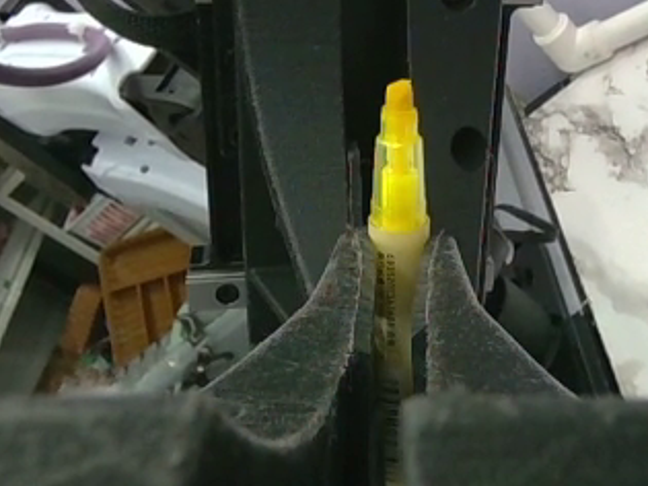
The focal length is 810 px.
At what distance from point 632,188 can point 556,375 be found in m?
0.145

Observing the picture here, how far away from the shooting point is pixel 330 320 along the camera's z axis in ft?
0.342

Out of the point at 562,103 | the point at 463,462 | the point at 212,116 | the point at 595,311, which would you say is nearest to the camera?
the point at 463,462

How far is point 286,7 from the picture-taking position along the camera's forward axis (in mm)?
156

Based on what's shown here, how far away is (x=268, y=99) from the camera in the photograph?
15.9 centimetres

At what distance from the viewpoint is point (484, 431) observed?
0.034 metres

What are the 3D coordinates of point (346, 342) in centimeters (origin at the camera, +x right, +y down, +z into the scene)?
(0.3, 1.1, 9.6)

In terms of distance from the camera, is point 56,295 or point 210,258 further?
point 56,295

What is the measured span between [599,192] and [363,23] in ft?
1.415

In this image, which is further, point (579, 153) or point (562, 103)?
point (562, 103)

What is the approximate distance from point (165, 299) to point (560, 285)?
1.934m

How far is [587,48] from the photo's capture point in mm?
618

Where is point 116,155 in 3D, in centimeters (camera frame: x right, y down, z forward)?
(-12.0, -5.2, 49.2)

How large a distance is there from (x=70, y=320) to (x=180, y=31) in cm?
238.9

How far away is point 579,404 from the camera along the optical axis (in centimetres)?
3.4

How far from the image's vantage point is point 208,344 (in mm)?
878

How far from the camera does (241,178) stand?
0.182 m

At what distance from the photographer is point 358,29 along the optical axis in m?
0.169

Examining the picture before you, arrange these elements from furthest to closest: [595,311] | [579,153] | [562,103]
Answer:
[562,103] > [579,153] > [595,311]

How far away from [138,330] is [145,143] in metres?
1.966

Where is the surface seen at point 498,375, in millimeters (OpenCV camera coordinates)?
(18, 14, 84)

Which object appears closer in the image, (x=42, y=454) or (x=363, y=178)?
(x=42, y=454)
